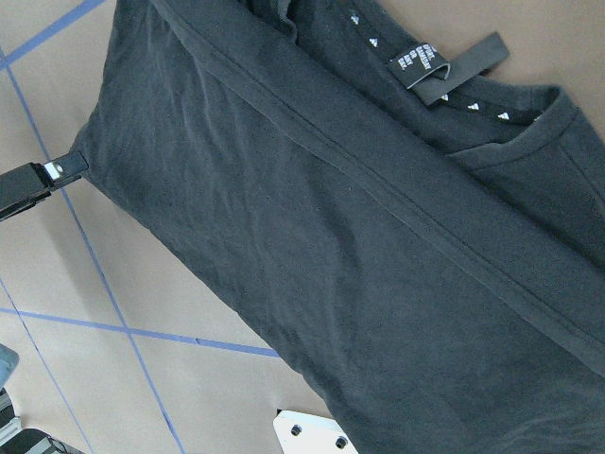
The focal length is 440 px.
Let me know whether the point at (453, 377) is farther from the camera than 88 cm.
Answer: nope
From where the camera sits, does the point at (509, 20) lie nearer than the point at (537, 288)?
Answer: yep
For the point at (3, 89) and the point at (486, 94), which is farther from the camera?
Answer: the point at (3, 89)
